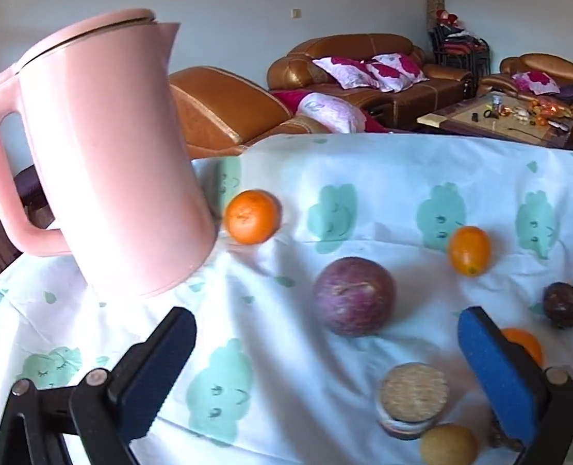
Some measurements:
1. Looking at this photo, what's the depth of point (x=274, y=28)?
About 223.6 cm.
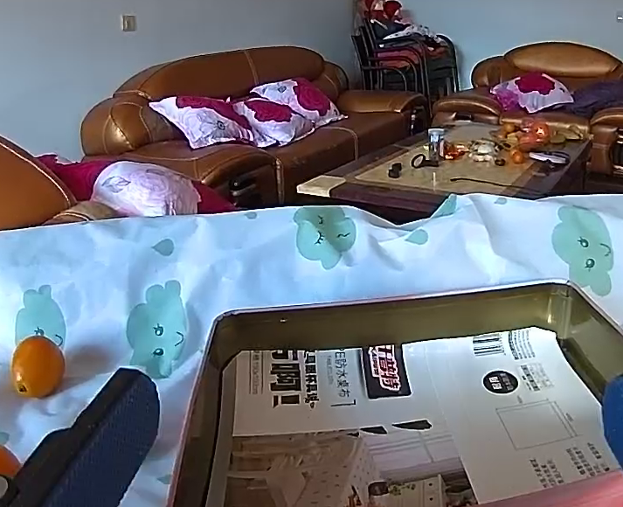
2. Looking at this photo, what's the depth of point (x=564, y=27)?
About 364.5 cm.
